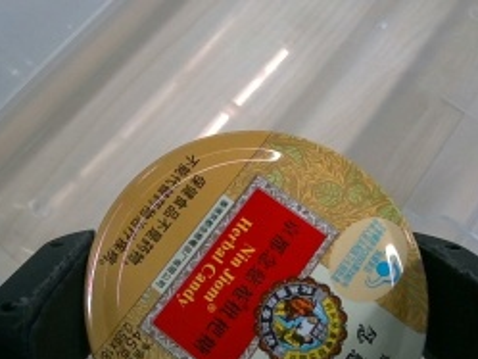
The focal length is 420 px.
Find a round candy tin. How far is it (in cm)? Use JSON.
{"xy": [258, 281], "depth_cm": 7.9}
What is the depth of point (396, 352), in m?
0.077
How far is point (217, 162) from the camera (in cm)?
8.3
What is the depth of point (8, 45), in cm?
24.1
